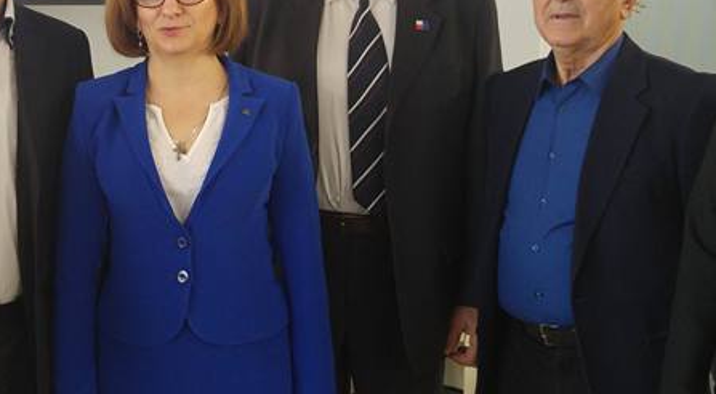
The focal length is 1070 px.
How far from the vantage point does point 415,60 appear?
7.97 feet

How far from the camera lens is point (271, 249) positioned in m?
2.01

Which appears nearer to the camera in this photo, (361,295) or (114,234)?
(114,234)

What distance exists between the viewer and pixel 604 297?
208 cm

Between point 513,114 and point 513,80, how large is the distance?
87 mm

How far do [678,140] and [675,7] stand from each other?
4447 mm

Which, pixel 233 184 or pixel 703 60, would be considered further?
pixel 703 60

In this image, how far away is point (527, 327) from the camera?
2.20 metres

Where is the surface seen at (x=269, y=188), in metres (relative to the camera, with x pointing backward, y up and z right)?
(-1.98, 0.02, -0.16)

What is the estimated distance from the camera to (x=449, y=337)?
252cm

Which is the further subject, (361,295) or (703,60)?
(703,60)

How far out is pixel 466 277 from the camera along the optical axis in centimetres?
246

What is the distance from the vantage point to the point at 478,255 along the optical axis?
231 cm

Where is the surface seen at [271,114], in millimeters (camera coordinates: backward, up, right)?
(-1983, 154, -162)

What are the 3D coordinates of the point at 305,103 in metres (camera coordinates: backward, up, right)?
(-2.46, 0.22, -0.12)

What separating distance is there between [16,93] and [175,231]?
1.56 feet

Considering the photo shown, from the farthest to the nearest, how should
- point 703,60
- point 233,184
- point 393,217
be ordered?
1. point 703,60
2. point 393,217
3. point 233,184

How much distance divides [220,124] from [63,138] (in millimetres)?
380

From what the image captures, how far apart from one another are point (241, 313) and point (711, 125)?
3.16 ft

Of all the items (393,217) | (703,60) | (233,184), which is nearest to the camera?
(233,184)

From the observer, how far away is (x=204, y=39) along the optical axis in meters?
1.96

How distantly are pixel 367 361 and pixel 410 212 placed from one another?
362mm

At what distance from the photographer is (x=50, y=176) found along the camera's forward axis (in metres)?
2.09
